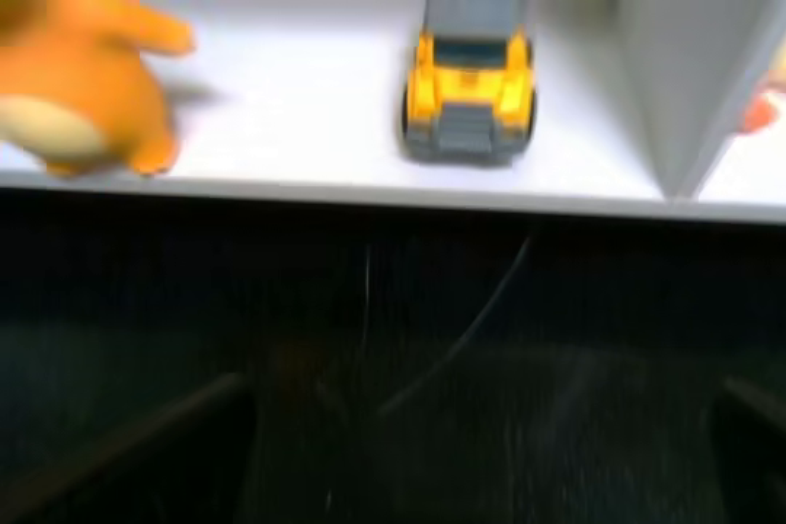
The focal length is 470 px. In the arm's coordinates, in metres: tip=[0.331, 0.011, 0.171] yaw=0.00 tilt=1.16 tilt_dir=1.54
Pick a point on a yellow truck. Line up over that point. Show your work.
Yellow truck: at (470, 93)
Spot straight below the gripper: below the image
Offset right in the image ≈ -0.001 m
Offset up in the image ≈ 0.154 m
Image right, in the arm's axes = (cos(yaw), sin(yaw)) = (cos(0.00), sin(0.00)) = (1.000, 0.000)
Image up, in the arm's axes = (-sin(yaw), cos(yaw)) = (0.000, 1.000)
Move = offset right × image right + offset up × image up = -0.001 × (1.000, 0.000) + 0.154 × (0.000, 1.000) = (-0.001, 0.154) m
Goal = tip + move = (0.331, 0.011) + (-0.001, 0.154) = (0.330, 0.165) m
Length of the move = √((-0.001)² + 0.154²) = 0.154 m
Lined up before the move (within 0.02 m)? 0.154 ≥ 0.02, so no
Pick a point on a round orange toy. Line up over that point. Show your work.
Round orange toy: at (85, 117)
Spot straight below the gripper: below the image
Offset right in the image ≈ -0.159 m
Offset up in the image ≈ 0.127 m
Image right, in the arm's axes = (cos(yaw), sin(yaw)) = (cos(0.00), sin(0.00)) = (1.000, 0.000)
Image up, in the arm's axes = (-sin(yaw), cos(yaw)) = (0.000, 1.000)
Move = offset right × image right + offset up × image up = -0.159 × (1.000, 0.000) + 0.127 × (0.000, 1.000) = (-0.159, 0.127) m
Goal = tip + move = (0.331, 0.011) + (-0.159, 0.127) = (0.172, 0.138) m
Length of the move = √((-0.159)² + 0.127²) = 0.203 m
Lined up before the move (within 0.02 m)? 0.203 ≥ 0.02, so no
